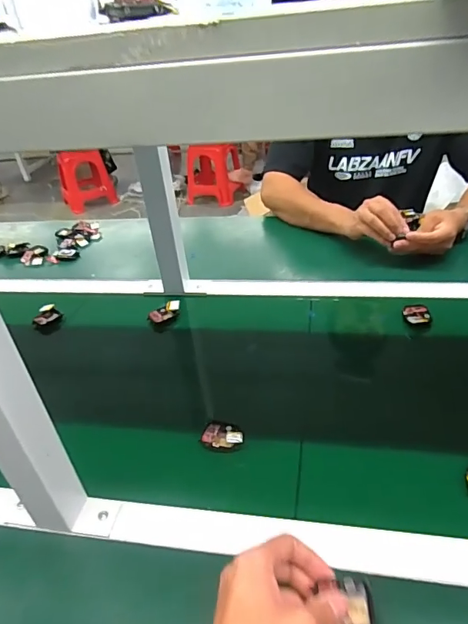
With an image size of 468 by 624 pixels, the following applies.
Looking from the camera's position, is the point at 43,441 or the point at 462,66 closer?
the point at 43,441

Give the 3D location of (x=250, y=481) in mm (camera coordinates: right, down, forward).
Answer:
(18, 183, 489)

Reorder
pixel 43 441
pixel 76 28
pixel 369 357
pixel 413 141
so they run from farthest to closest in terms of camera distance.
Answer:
pixel 369 357
pixel 413 141
pixel 43 441
pixel 76 28

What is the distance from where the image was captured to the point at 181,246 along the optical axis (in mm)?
763

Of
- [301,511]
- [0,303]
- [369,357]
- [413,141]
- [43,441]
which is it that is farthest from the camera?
[369,357]

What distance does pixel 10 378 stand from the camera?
0.36 metres

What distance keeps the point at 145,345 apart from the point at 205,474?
412 millimetres

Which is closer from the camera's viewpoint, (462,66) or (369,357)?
(462,66)

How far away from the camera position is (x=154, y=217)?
0.72 metres

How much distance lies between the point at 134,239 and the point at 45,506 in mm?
698

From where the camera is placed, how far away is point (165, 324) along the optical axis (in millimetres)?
738

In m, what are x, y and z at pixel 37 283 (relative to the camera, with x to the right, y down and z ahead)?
(-0.323, -0.046, 0.744)

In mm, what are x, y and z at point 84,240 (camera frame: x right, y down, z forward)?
(-334, -159, 1009)

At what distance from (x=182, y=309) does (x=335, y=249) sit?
1.123 feet

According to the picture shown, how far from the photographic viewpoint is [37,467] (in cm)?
39.8

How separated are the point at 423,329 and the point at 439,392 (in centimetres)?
80.5

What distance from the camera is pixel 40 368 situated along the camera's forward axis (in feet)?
2.54

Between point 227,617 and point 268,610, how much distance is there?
2.8 cm

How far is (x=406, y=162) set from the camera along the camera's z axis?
1.02 meters

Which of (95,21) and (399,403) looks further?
(399,403)

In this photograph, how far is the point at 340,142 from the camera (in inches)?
40.38

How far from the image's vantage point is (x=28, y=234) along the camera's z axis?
3.511 ft
